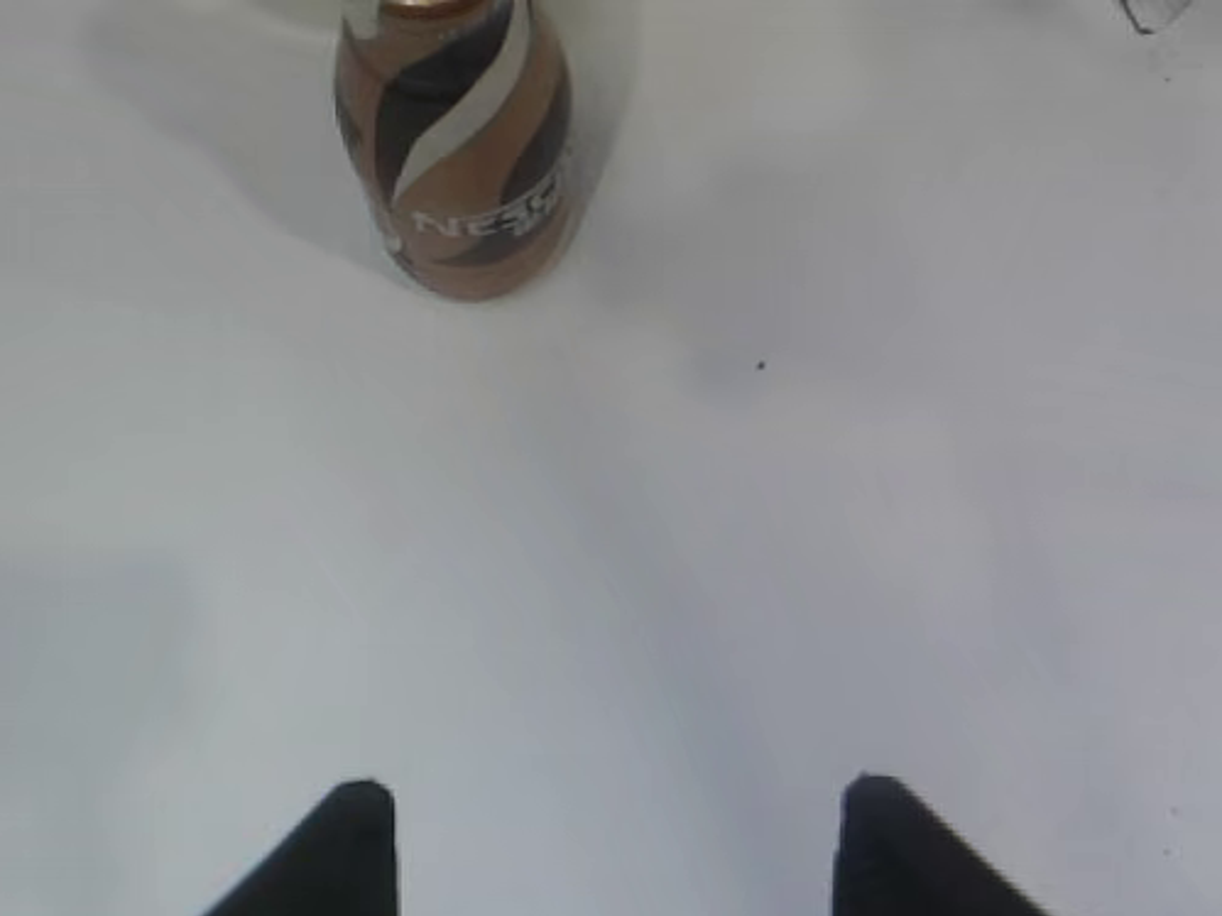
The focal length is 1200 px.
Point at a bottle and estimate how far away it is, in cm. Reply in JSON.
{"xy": [451, 86], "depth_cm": 25.1}
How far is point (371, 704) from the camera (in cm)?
34.4
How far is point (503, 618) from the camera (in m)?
0.348
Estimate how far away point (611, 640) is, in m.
0.348
